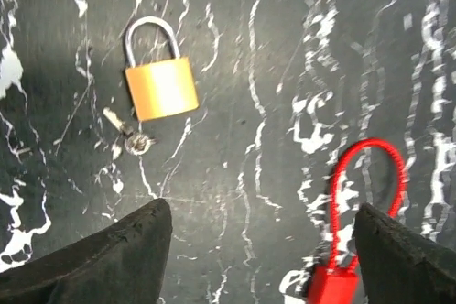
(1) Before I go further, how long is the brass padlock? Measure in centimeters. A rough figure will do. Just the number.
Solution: 6
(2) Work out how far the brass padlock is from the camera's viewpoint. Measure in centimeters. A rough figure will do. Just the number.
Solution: 23
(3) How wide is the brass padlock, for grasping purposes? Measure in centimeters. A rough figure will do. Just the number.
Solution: 4
